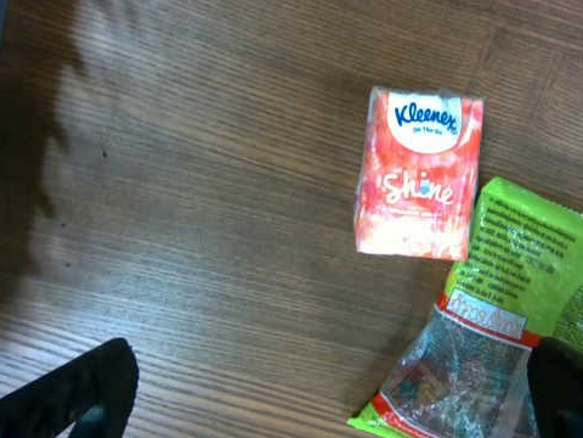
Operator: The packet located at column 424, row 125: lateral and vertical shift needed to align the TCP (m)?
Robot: 0.039 m right, 0.034 m up
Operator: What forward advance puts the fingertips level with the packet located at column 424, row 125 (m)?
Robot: about 0.100 m
